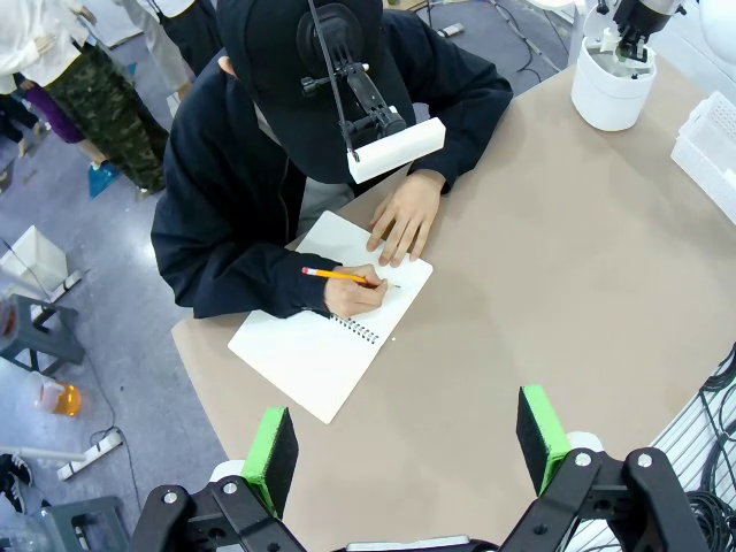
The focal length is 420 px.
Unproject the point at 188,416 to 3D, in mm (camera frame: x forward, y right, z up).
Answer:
(1544, -733, -558)

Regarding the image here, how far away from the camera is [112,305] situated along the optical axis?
1.816 meters

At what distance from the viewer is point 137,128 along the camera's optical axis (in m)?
1.641

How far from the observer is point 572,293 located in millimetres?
566

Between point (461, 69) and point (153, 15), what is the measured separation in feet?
5.029

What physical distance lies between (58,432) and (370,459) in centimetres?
200.4

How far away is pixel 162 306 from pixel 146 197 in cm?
68.9

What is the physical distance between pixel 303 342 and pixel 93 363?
1694 mm

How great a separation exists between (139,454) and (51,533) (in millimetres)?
565

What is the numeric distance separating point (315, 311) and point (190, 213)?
239 millimetres

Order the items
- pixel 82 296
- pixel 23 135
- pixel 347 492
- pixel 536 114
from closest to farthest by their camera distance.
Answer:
pixel 347 492 < pixel 536 114 < pixel 82 296 < pixel 23 135

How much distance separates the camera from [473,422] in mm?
533

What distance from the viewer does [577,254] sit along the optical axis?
584 millimetres

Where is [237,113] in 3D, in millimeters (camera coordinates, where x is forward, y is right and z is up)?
(527, -178, 233)

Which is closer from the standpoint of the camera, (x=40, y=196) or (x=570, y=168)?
(x=570, y=168)

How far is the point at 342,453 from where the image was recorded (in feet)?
1.806

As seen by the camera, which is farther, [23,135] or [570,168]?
[23,135]

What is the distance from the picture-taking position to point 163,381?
63.68 inches

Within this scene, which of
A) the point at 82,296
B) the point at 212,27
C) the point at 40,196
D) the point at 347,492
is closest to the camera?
the point at 347,492

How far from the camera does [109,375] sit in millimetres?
1677

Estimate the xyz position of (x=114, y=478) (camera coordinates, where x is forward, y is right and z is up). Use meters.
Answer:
(1.484, -1.134, -0.891)

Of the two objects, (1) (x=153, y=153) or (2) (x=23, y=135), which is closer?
(1) (x=153, y=153)

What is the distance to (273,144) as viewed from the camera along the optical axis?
1.901ft
